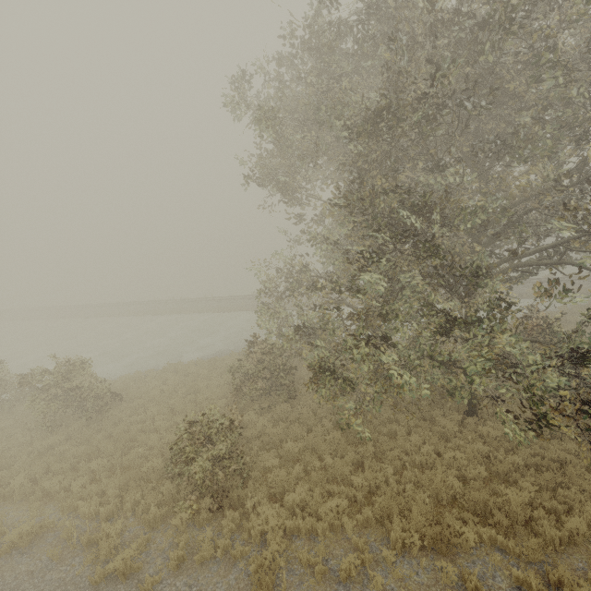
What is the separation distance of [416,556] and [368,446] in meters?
3.18

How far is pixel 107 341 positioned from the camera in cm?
2794

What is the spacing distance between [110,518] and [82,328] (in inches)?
1270

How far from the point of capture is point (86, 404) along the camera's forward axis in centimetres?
1383

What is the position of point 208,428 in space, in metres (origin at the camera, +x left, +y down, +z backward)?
(2.78, 4.25, -9.41)

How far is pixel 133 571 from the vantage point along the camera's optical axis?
7145mm

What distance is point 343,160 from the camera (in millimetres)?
9914

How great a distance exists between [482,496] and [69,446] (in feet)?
46.3

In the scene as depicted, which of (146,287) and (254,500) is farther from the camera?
(146,287)

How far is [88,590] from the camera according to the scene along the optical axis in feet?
22.5

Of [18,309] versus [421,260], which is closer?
[421,260]

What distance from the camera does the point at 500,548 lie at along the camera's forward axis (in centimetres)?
693

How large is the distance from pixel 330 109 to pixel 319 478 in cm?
1067

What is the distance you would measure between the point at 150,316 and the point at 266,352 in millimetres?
27436

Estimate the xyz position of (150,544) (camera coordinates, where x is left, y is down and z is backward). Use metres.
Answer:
(3.81, 6.56, -7.79)

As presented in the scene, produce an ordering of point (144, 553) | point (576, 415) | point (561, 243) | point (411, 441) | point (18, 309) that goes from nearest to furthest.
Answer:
point (576, 415)
point (144, 553)
point (561, 243)
point (411, 441)
point (18, 309)

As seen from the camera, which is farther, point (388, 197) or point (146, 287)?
point (146, 287)

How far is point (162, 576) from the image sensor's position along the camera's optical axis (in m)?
7.00

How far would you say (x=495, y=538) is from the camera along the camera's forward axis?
705 centimetres

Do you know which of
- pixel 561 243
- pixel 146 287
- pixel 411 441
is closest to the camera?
pixel 561 243

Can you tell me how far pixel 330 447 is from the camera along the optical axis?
10586mm

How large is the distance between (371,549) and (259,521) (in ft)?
9.39
